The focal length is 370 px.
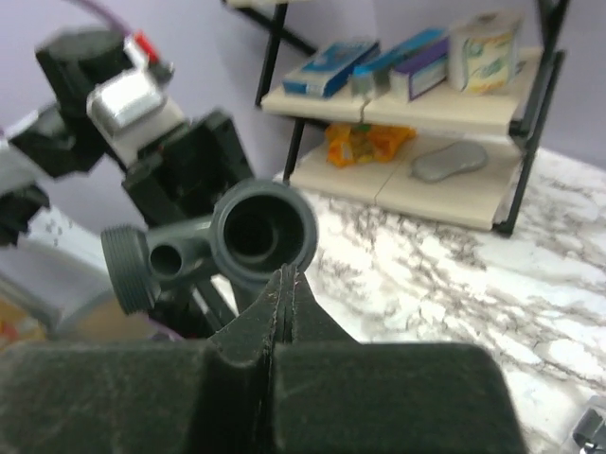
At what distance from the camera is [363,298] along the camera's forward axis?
2.155 feet

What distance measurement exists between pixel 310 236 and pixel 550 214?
62.8 cm

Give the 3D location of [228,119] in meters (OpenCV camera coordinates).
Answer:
(-0.062, -0.088, 0.299)

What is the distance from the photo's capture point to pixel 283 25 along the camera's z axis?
75.4 cm

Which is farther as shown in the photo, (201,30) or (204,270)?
(201,30)

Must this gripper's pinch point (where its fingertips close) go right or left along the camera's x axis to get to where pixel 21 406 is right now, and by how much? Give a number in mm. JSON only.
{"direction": "left", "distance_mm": 18}

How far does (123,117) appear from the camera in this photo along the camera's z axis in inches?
9.17

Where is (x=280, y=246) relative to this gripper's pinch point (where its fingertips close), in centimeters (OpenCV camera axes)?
(-1.0, -0.8, 9.5)

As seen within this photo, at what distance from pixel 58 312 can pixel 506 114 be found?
38.03 inches

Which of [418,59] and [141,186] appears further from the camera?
[418,59]

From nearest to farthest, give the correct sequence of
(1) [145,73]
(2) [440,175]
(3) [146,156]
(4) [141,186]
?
(1) [145,73] < (4) [141,186] < (3) [146,156] < (2) [440,175]

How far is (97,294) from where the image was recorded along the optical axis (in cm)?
84.6

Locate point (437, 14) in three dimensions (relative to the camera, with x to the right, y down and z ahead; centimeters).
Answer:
(29.5, -47.7, 81.8)

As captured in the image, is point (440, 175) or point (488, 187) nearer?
point (488, 187)

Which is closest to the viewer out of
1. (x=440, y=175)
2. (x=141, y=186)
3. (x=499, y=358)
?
(x=141, y=186)

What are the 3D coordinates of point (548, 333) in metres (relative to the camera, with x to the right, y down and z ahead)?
(0.354, 0.152, 0.535)

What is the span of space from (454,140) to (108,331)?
85.3cm

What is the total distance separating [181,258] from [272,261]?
0.057 metres

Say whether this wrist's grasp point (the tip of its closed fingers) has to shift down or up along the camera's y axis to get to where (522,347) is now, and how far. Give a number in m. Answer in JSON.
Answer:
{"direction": "down", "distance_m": 0.152}

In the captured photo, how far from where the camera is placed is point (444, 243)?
68.8cm

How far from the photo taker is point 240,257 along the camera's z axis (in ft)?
0.759

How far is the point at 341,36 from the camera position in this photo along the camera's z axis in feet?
2.990

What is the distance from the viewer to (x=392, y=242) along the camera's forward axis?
72.2cm

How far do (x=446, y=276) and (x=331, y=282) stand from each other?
203mm

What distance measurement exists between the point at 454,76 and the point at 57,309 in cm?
94.0

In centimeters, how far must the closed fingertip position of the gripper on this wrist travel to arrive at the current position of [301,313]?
5.2

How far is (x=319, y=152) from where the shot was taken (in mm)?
942
